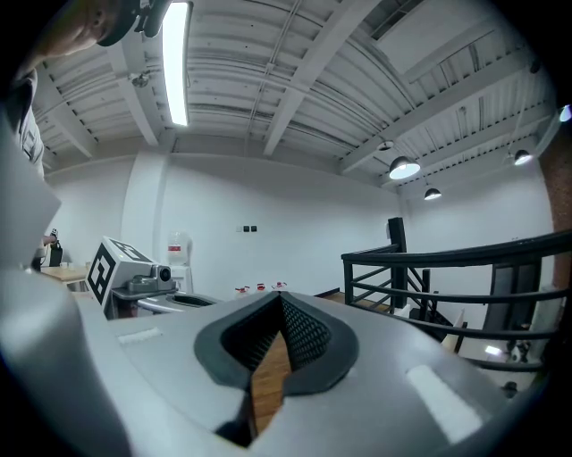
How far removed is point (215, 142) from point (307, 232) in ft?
7.612

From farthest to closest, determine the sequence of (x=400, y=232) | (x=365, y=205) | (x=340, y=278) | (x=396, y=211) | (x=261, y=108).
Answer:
(x=396, y=211) > (x=365, y=205) > (x=340, y=278) > (x=261, y=108) > (x=400, y=232)

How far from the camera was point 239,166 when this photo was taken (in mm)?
2148

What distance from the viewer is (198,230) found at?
181.0 cm

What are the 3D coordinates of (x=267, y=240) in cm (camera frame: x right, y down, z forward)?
(-24.1, 24.9, 218.2)

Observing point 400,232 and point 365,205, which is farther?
point 365,205

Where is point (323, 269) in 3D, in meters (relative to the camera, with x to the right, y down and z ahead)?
(0.808, 0.855, 2.506)

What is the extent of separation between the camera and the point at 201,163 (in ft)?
6.286

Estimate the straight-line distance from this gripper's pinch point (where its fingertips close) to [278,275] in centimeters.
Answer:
219.8

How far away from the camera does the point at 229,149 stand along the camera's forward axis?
2.108 metres

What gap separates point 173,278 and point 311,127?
308.7 centimetres

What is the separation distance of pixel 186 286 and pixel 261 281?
1087mm

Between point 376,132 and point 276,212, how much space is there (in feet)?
8.160

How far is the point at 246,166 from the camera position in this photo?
86.26 inches

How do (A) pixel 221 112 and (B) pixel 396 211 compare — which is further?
(B) pixel 396 211

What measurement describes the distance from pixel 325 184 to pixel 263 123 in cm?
171.9

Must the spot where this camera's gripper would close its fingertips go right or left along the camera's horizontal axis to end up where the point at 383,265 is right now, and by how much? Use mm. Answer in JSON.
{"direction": "right", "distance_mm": 645}

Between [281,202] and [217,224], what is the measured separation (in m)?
1.131

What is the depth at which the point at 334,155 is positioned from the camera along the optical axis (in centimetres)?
284.4

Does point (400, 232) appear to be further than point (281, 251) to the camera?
No

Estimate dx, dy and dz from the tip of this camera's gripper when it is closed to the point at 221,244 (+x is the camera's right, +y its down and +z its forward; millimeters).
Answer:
(-906, 228, 1802)

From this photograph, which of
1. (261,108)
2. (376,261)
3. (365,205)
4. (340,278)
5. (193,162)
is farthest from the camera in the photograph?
(365,205)

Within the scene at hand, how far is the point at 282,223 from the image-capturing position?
7.597 feet

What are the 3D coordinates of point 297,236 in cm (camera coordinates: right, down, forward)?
(26.0, 19.2, 238.4)

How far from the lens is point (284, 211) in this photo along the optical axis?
2356mm

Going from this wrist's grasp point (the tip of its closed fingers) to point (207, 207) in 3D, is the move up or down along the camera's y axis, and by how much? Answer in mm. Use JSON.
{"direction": "up", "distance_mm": 323}

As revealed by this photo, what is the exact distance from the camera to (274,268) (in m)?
2.159
